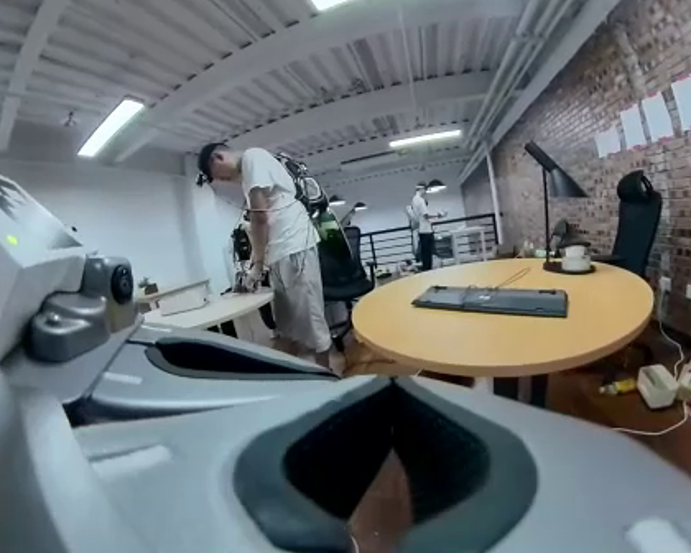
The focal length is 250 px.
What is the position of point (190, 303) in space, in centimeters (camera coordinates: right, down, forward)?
(-92.6, 17.1, 141.6)

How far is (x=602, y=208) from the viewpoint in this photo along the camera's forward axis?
4.655ft

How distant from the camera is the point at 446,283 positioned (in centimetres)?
93.0

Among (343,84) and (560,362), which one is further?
(343,84)

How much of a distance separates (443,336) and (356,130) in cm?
452.8

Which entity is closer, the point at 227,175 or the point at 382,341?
the point at 382,341

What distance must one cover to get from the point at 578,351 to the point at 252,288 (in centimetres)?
155.7

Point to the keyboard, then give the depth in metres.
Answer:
(491,303), 0.579 metres

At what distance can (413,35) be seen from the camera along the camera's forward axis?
181.6cm

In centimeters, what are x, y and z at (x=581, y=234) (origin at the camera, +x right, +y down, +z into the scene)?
(240.8, -39.1, 184.0)

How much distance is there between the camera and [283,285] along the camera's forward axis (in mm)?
1477

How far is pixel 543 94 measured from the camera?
186.6 centimetres

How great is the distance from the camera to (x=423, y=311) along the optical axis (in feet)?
2.275

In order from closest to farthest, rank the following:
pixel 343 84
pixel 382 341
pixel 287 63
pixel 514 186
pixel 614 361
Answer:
pixel 382 341
pixel 614 361
pixel 287 63
pixel 343 84
pixel 514 186

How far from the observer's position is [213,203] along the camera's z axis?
457.4 cm

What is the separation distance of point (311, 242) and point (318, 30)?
1.869 m

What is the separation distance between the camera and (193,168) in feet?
13.515

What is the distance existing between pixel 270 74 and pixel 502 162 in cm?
412.9
